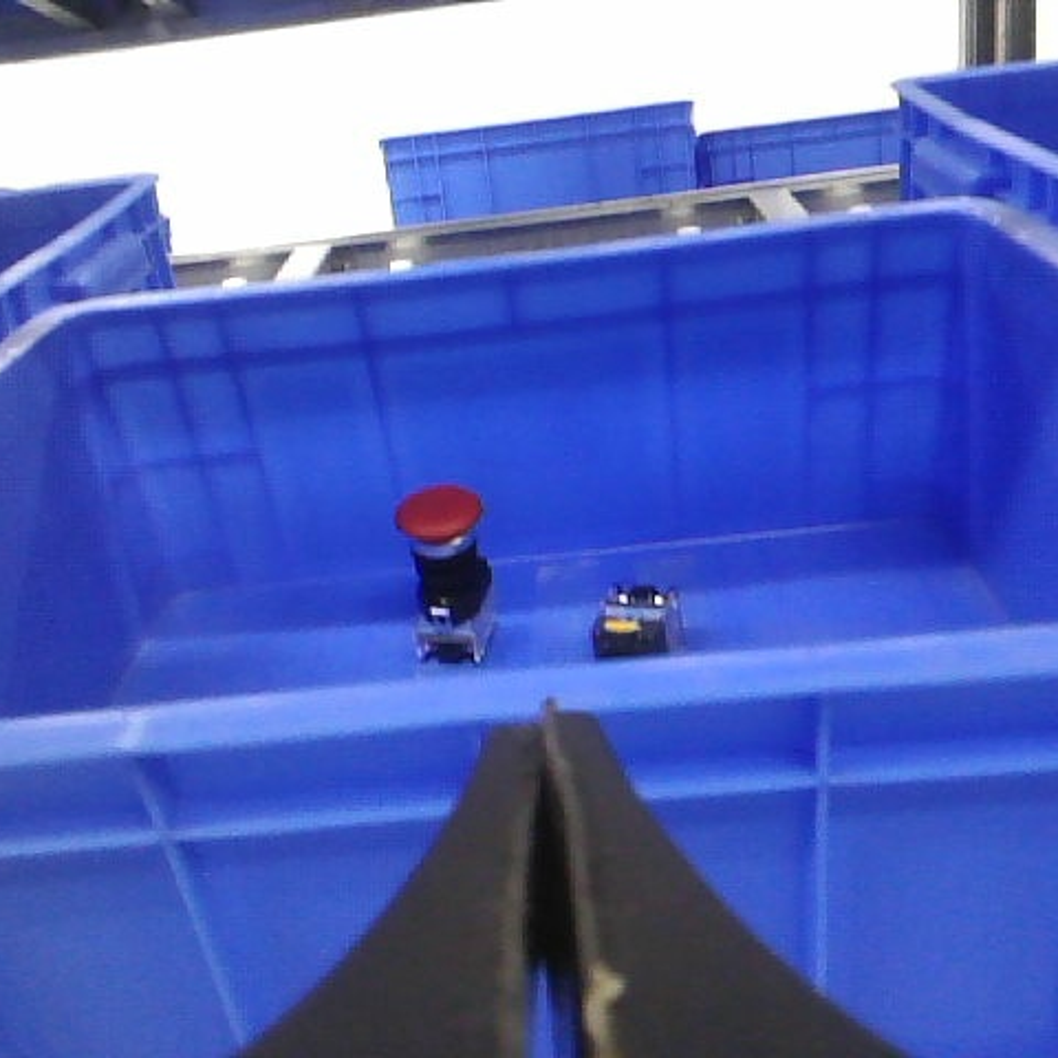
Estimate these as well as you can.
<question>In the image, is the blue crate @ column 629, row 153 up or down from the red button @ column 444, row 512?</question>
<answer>Up</answer>
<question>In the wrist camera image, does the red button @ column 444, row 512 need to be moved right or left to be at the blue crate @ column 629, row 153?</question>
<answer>Right</answer>
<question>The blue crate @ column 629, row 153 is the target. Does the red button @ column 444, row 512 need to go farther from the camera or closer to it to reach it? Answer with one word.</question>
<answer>Farther</answer>
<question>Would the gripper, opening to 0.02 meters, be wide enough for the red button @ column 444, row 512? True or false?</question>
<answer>False</answer>
